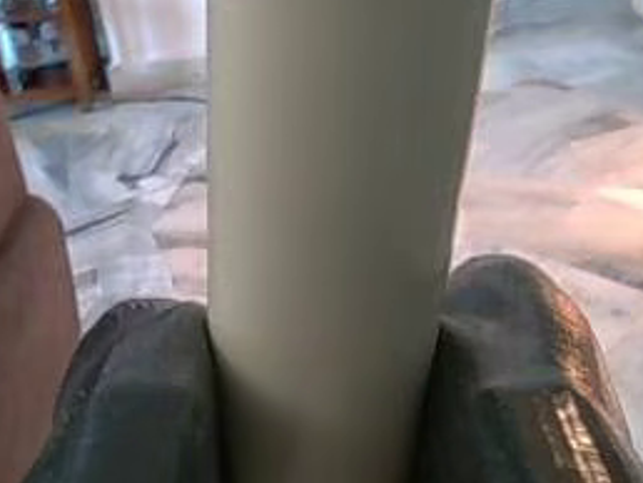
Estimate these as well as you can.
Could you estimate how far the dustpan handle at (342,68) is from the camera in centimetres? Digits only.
6.9

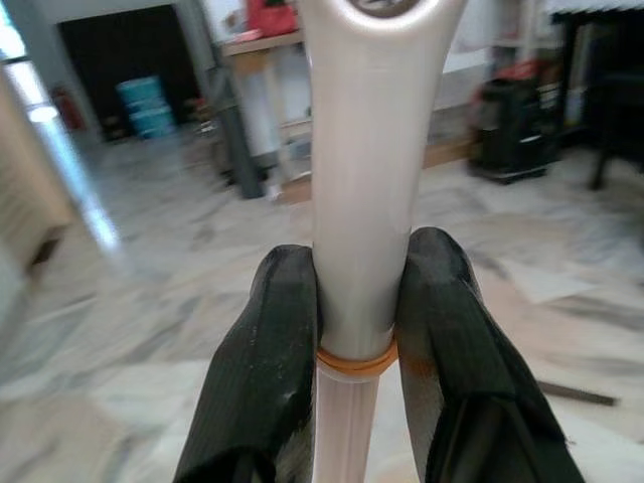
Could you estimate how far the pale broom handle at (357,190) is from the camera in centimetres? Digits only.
7.2

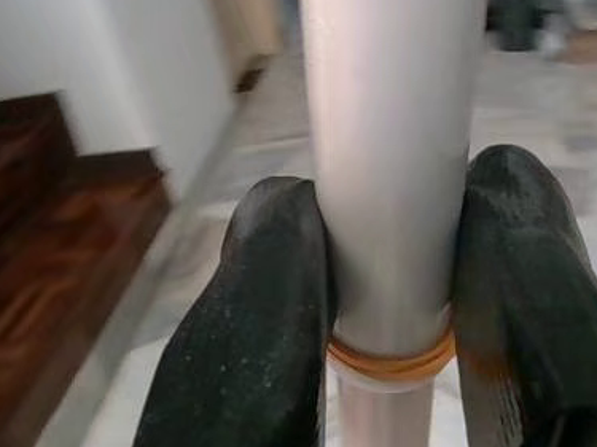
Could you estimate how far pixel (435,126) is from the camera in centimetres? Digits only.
7.5

